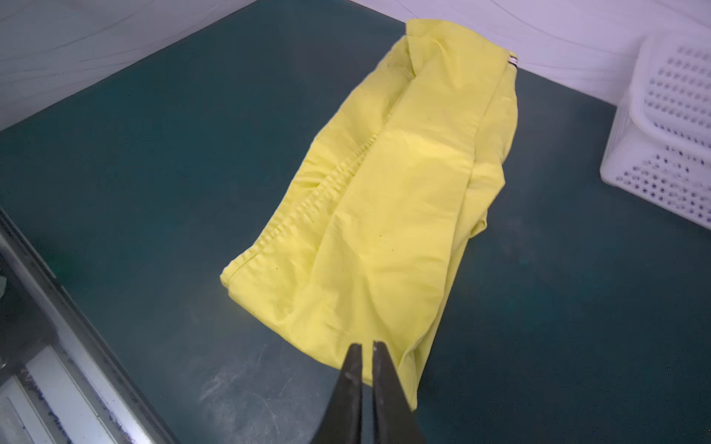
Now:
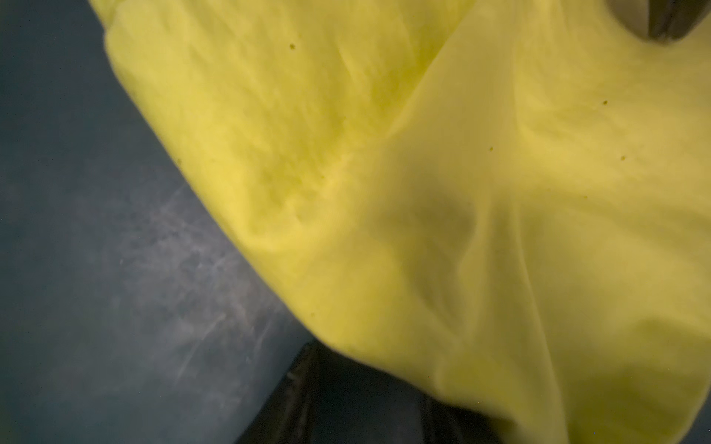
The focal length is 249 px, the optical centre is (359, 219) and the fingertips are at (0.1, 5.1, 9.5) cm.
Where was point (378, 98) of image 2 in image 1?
[305, 268]
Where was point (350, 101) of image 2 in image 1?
[297, 274]
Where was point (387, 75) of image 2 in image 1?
[306, 260]
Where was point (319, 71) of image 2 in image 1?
[286, 270]
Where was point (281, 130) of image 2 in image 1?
[279, 292]
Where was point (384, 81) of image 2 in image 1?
[306, 262]
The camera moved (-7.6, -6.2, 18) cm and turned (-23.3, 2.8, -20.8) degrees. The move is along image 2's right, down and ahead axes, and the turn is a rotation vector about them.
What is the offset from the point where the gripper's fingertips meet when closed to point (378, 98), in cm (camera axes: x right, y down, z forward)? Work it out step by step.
Match in image 1: (305, 268)
Lens distortion: small
Corrected for the turn = (305, 268) rotated by (23.3, -2.8, 20.8) degrees = (295, 142)
Shift in x = 295 - 378 = -83 px
Pixels from centre = 295 - 359 = -64 px
Depth = (focal length * move right - pixels from centre * move ahead) / shift = (249 * (-7.6) - (-64) * 18) / (-83) = (-1892.4 - (-1152)) / (-83) = -740.4 / (-83) = 8.9 cm
Right of the camera ≈ 0.7 cm
Down from the camera ≈ -4.0 cm
From the fingertips = (right, down, depth) - fingertips = (0.7, -4.0, 8.9) - (0.1, 5.1, 9.5) = (0.6, -9.1, -0.6) cm
Would closing now pinch that exact spot? no
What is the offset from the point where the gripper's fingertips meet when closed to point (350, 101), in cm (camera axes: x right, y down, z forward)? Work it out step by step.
Match in image 1: (297, 274)
Lens distortion: small
Corrected for the turn = (297, 274) rotated by (23.3, -2.8, 20.8) degrees = (286, 145)
Shift in x = 286 - 350 = -64 px
Pixels from centre = 286 - 359 = -73 px
Depth = (focal length * move right - pixels from centre * move ahead) / shift = (249 * (-7.6) - (-73) * 18) / (-64) = (-1892.4 - (-1314)) / (-64) = -578.4 / (-64) = 9.0 cm
Right of the camera ≈ -0.3 cm
Down from the camera ≈ -4.0 cm
From the fingertips = (right, down, depth) - fingertips = (-0.3, -4.0, 9.0) - (0.1, 5.1, 9.5) = (-0.4, -9.1, -0.5) cm
Would closing now pinch that exact spot? no
